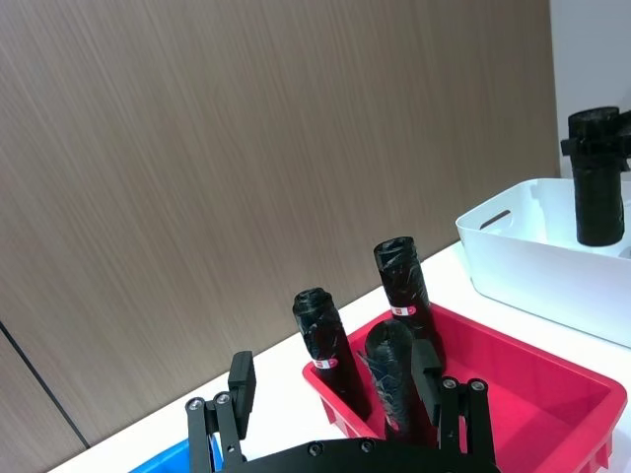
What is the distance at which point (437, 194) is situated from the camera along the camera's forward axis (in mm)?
714

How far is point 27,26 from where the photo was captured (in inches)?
16.22

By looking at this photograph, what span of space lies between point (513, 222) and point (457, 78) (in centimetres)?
27.1

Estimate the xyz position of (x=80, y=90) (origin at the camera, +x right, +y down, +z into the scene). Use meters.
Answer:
(-0.273, -0.162, 0.444)

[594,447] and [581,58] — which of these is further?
[581,58]

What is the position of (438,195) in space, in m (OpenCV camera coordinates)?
(0.223, -0.065, 0.715)

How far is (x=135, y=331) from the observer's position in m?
0.518

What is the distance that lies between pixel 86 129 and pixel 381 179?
0.428 m

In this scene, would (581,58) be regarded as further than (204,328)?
Yes

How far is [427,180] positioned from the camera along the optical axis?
697mm

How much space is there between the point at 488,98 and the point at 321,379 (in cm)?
60.5

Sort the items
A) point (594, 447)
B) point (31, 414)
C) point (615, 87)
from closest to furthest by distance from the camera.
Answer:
point (594, 447) < point (31, 414) < point (615, 87)

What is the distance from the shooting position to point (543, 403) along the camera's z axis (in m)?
0.369

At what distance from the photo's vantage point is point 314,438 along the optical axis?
43.3 cm

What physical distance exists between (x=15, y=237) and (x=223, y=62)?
0.326 metres

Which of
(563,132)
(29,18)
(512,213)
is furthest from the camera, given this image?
(563,132)

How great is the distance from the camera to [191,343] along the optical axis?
1.824 ft

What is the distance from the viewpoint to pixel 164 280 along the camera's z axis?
1.716 feet

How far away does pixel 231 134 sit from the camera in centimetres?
52.8

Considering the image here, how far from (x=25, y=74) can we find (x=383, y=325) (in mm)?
457

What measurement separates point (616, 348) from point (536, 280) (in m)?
0.104

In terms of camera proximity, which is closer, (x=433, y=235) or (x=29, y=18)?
(x=29, y=18)

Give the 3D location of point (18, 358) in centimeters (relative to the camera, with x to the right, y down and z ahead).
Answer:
(-35.9, 15.3, 46.2)
